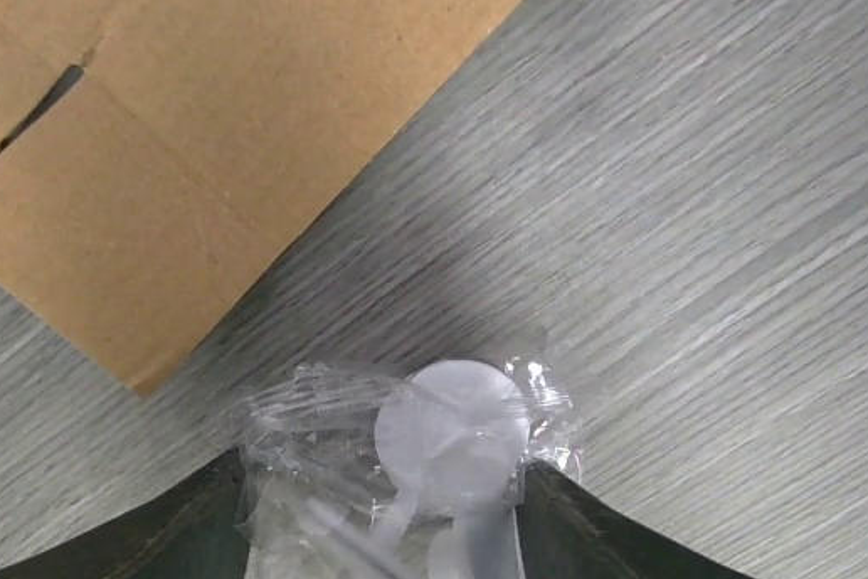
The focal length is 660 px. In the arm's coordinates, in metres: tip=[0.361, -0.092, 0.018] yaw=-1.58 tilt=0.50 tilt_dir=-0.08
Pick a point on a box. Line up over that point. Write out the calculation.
Box: pixel (121, 147)
Where the gripper would land: (383, 469)
Error right in the picture ≈ -0.047 m
Error up in the picture ≈ 0.069 m
Picture right, in the arm's axes = (cos(yaw), sin(yaw)) = (cos(-1.58), sin(-1.58)) = (-0.009, -1.000)
Picture up, in the arm's axes = (-sin(yaw), cos(yaw)) = (1.000, -0.009)
Move = error right · picture right + error up · picture up = -0.047 · (-0.009, -1.000) + 0.069 · (1.000, -0.009) = (0.069, 0.046) m
Goal = tip + move = (0.361, -0.092) + (0.069, 0.046) = (0.430, -0.046) m
Length of the move = √(0.069² + 0.046²) = 0.083 m
Lined up to begin with (within 0.02 m)? 0.083 ≥ 0.02, so no
